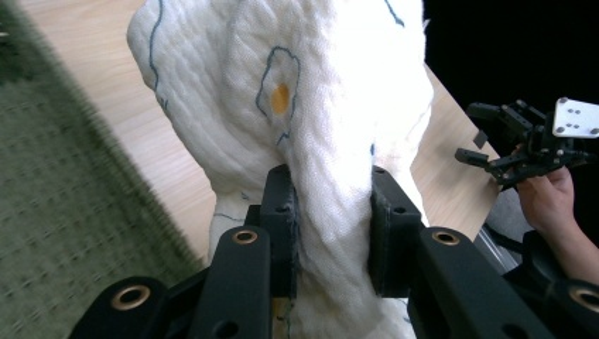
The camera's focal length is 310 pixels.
what is distance of the point at column 311, row 120 to the camera Approximately 0.084 m.
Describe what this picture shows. A black gripper holds a crinkled white cloth with blue outlines above a light wooden surface, with a green textured area on the left and a person's hand near another device on the right.
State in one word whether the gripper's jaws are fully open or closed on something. Closed
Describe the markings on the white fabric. It has thin blue outlines, one of which surrounds a small orange-yellow spot.
How far does the spot at pixel column 16, row 54 lie from the point of view of this shot? Approximately 0.256 m.
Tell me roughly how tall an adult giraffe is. About 4 to 6 metres
